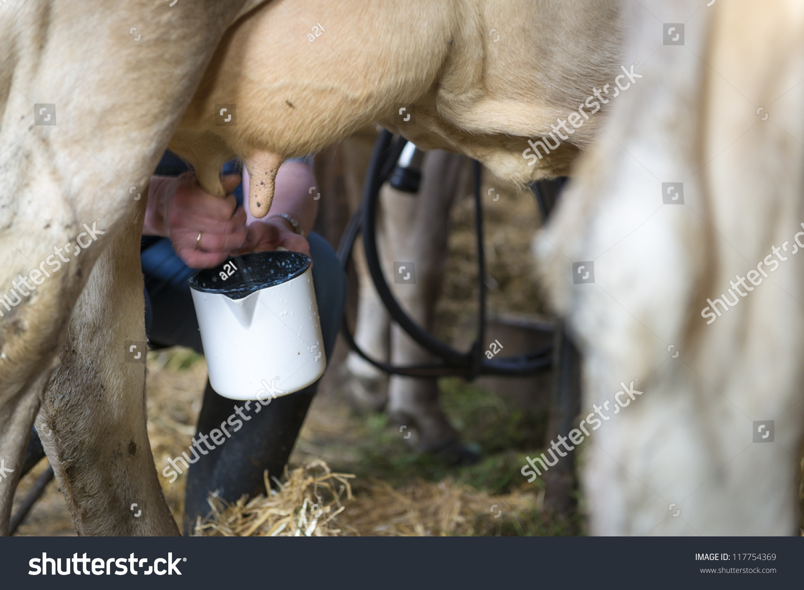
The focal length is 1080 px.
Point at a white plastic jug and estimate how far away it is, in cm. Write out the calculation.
Position in the image: (259, 325)
Edges: (249, 254), (270, 395)
Size in pixels = sqrt((270 - 249)^2 + (395 - 254)^2) = 143 px
Physical size: about 15.0 cm
Distance from the camera = focal length * physical size / size in pixels = 1080 * 15.0 / 143 = 113.3 cm
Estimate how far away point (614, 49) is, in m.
1.076
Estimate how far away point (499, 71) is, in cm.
108.2
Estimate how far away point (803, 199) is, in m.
0.912
